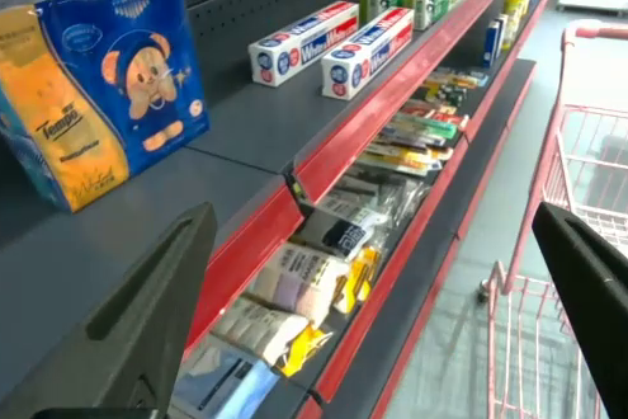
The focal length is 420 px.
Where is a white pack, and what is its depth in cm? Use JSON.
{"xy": [286, 52], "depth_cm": 49.9}
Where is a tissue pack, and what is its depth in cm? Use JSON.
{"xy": [76, 65], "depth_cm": 29.9}
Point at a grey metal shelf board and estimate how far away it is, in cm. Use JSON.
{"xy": [37, 259], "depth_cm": 30.8}
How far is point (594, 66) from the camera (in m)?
2.561
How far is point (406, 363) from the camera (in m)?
1.203
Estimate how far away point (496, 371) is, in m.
1.191
